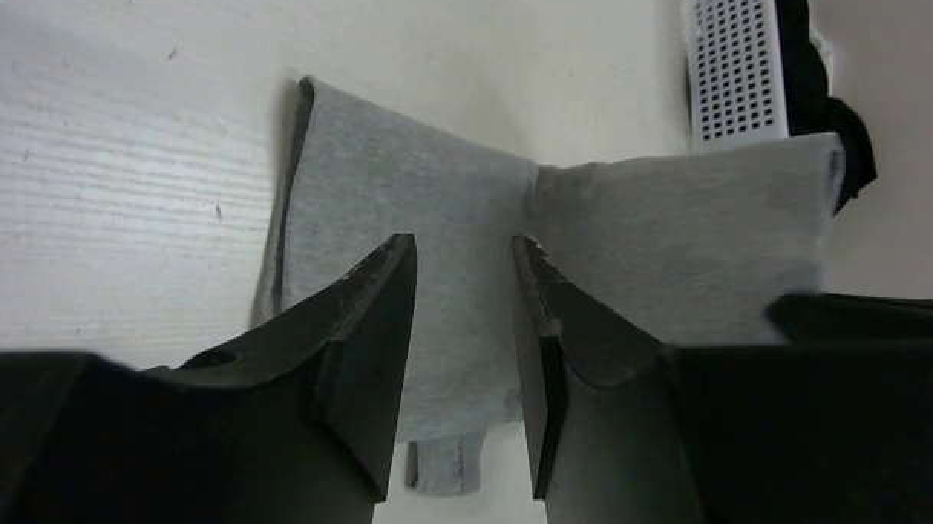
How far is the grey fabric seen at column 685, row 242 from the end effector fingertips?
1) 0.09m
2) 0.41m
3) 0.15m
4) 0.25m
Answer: 3
